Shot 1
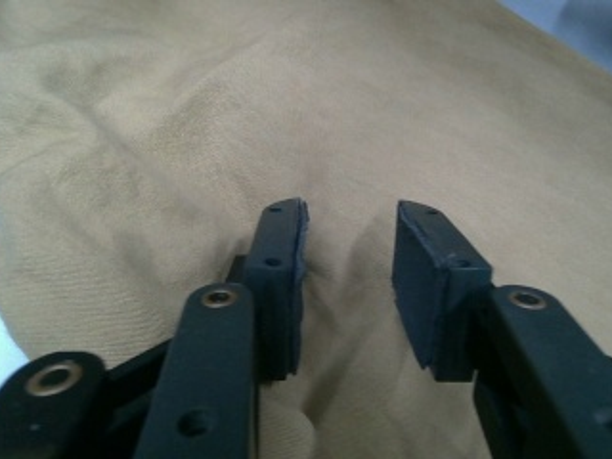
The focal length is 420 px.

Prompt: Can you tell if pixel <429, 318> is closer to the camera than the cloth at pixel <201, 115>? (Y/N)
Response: Y

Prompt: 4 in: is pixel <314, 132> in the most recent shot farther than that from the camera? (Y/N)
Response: Y

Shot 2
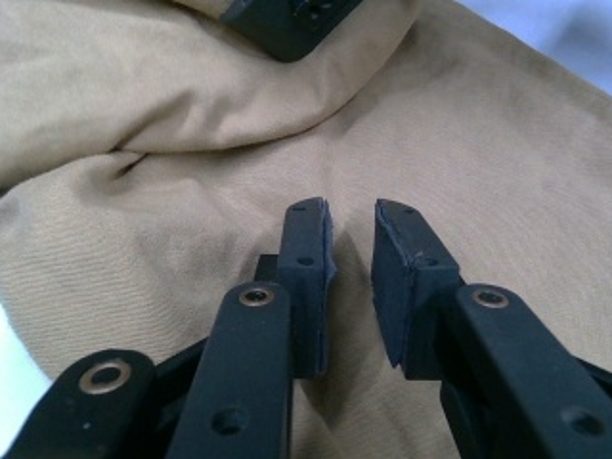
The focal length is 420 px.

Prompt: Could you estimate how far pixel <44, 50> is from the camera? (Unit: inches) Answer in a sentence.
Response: Seen from the camera, pixel <44, 50> lies at a depth of 4.0 in.

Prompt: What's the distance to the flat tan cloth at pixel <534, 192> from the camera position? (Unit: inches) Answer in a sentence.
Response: In this image, the depth of the flat tan cloth at pixel <534, 192> is roughly 5.1 in.

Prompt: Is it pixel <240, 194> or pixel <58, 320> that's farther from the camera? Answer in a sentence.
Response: Between pixel <240, 194> and pixel <58, 320>, the greater distance from the camera belongs to pixel <240, 194>.

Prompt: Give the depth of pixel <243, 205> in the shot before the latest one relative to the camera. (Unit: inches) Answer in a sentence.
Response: The camera is separated from pixel <243, 205> in the shot before the latest one by 6.1 in.

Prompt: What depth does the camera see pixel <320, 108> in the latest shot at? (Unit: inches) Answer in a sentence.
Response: Pixel <320, 108> in the latest shot sits 4.8 in from the camera.

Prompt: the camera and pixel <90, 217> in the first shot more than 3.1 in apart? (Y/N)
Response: Y

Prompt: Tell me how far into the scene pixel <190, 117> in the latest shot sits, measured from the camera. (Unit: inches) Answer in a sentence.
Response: The distance between the lens and pixel <190, 117> in the latest shot is 4.3 in.

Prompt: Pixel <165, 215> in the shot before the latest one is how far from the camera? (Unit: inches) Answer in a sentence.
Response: Seen from the camera, pixel <165, 215> in the shot before the latest one lies at a depth of 5.6 in.

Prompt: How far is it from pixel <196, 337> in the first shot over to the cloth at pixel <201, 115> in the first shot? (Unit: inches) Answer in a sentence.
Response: The actual distance between pixel <196, 337> in the first shot and the cloth at pixel <201, 115> in the first shot is close to 5.0 in.

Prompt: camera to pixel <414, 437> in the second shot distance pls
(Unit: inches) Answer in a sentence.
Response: The distance between the lens and pixel <414, 437> in the second shot is 3.8 in.

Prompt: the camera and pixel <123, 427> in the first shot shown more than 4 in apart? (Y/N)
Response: N

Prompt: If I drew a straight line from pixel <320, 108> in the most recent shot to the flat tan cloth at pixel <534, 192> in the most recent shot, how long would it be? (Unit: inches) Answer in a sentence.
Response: The distance separating pixel <320, 108> in the most recent shot and the flat tan cloth at pixel <534, 192> in the most recent shot is roughly 2.9 in.

